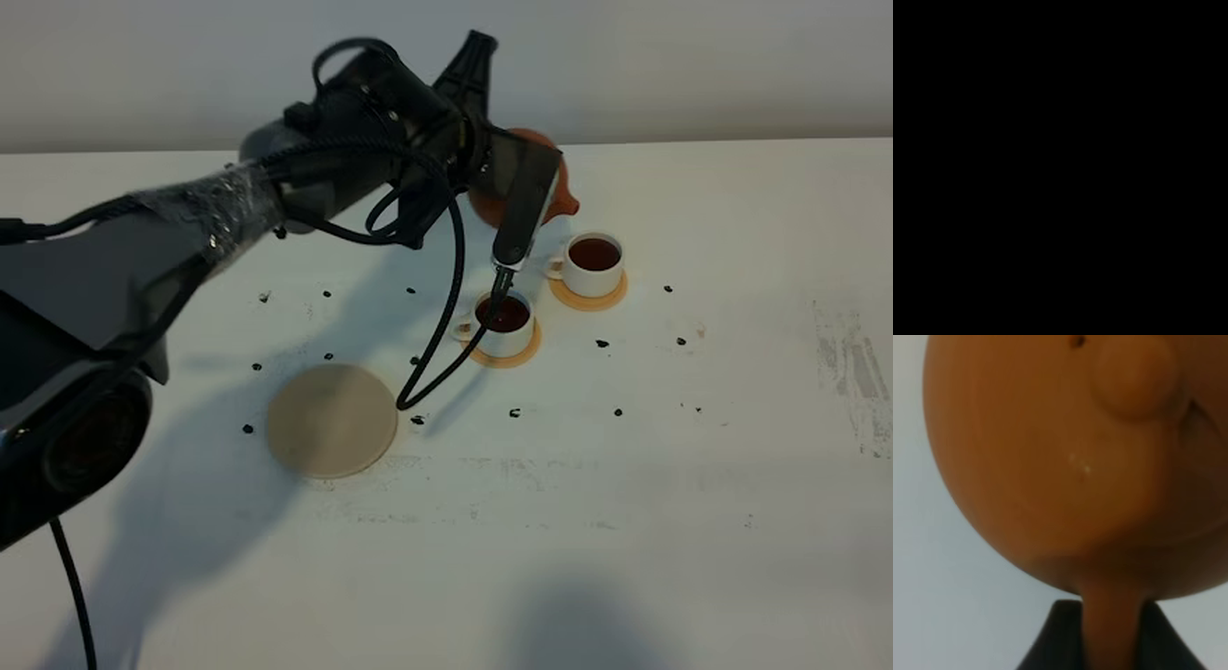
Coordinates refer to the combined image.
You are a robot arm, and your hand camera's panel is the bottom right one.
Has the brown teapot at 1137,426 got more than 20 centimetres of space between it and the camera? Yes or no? no
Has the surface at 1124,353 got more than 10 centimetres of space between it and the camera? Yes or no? no
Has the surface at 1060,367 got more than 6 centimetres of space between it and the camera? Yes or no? yes
